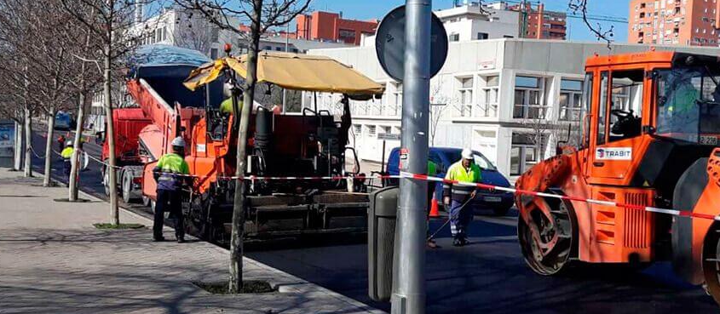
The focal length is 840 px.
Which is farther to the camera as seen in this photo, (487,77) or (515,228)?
(487,77)

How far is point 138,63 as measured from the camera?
19.0 meters

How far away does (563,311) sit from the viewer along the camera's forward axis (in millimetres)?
8790

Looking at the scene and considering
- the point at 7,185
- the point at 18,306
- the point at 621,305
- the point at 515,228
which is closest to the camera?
the point at 18,306

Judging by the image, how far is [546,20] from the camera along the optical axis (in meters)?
69.9

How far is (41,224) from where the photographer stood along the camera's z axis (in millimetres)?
14686

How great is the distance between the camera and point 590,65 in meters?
10.3

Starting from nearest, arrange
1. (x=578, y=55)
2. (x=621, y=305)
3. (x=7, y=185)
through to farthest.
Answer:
(x=621, y=305), (x=7, y=185), (x=578, y=55)

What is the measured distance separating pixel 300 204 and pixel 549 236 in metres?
4.07

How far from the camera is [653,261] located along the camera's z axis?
9541 mm

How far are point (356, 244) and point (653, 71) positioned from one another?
591cm

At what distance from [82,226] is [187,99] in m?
4.93

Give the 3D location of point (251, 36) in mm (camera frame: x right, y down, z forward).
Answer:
(-1156, -1294, 9022)

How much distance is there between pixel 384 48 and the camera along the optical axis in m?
6.17

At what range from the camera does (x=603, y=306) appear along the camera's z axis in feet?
29.7

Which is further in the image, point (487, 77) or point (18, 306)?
point (487, 77)

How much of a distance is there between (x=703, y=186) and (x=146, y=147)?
1296 cm

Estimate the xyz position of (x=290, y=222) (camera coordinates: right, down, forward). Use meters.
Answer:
(-1.06, 1.01, 13.03)

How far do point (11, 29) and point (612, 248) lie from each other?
593 inches

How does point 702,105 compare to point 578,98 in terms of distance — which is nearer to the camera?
point 702,105

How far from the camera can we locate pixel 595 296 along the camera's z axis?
31.6 ft

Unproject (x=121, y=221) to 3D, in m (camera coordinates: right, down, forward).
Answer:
(-4.39, 1.19, 15.63)

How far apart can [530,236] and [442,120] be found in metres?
37.9
